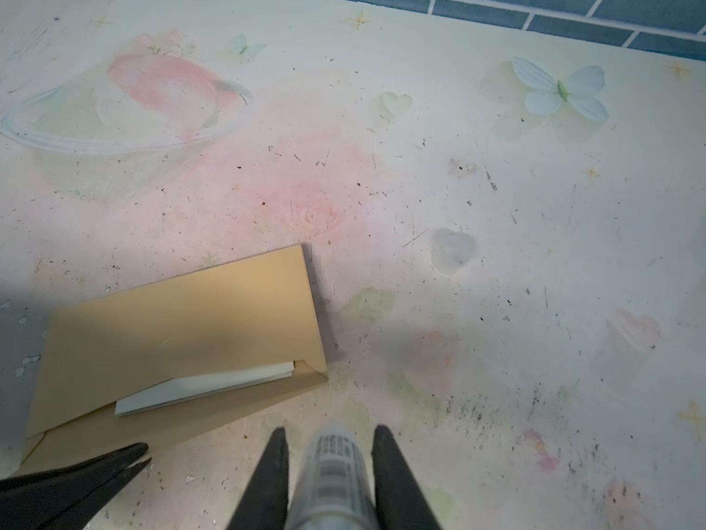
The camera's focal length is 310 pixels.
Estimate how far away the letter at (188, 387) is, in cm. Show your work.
True size ≈ 13.3 cm
Opposite edges: (116, 404), (293, 363)
Size in the image = √((293 - 116)² + (404 - 363)²) = 182 px
Depth = focal length × true size / size in the image = 310 × 13.3 / 182 = 22.7 cm
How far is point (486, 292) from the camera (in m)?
0.274
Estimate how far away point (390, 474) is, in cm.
6.9
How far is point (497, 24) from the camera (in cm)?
42.1
